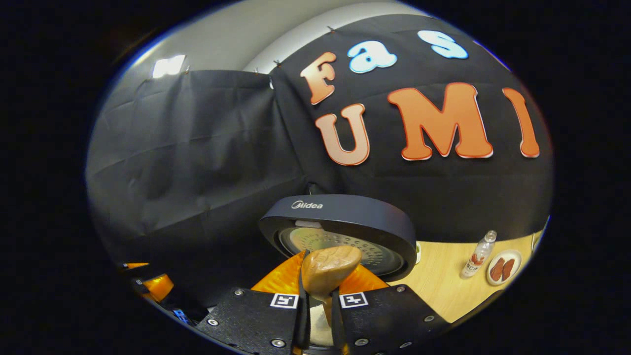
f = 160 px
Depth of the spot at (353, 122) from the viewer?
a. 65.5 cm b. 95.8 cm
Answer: a. 65.5 cm
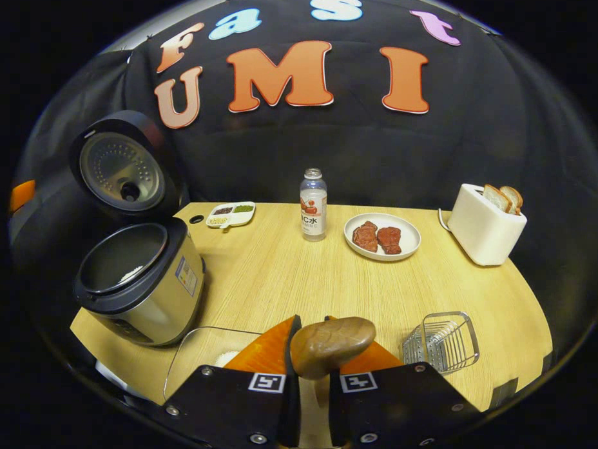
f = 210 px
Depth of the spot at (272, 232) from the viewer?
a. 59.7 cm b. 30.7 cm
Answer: a. 59.7 cm
